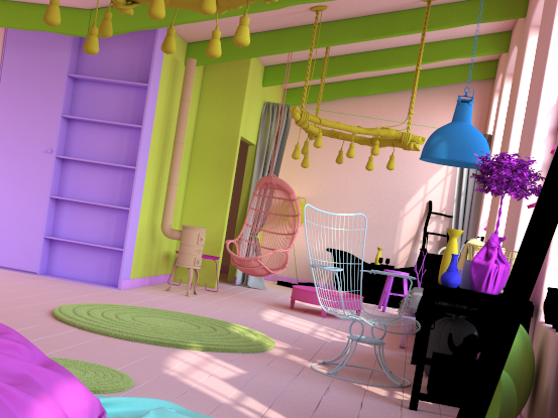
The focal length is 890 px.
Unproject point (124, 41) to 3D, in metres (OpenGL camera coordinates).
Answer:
(-1.79, 1.93, -10.36)

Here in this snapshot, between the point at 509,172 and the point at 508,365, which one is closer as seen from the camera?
the point at 508,365

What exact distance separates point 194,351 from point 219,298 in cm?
422

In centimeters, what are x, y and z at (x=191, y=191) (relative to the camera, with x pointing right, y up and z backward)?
(-120, 23, -1220)

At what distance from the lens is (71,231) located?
409 inches

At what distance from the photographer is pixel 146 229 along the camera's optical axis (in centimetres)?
1072

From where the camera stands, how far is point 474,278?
595 centimetres

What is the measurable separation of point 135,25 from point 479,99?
7335 mm

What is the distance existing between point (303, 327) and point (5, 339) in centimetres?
577

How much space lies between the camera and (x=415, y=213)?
49.1ft

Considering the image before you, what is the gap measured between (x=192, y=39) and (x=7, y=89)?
2337mm

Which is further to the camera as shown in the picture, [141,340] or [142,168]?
[142,168]

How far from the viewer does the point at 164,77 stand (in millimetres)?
10545

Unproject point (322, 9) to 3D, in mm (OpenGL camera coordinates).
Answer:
(483, 2258, -10339)

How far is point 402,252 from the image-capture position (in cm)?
1498

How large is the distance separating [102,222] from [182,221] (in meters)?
2.01

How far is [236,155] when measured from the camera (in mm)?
12145

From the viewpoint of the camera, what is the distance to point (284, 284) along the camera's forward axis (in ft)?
47.8

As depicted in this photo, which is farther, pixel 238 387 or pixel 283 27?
pixel 283 27

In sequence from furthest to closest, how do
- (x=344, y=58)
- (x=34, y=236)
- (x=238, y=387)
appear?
(x=344, y=58) → (x=34, y=236) → (x=238, y=387)

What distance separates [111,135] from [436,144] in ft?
15.8

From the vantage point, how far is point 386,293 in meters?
12.7

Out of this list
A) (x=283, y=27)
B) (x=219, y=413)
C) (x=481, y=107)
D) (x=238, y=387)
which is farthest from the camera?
(x=481, y=107)
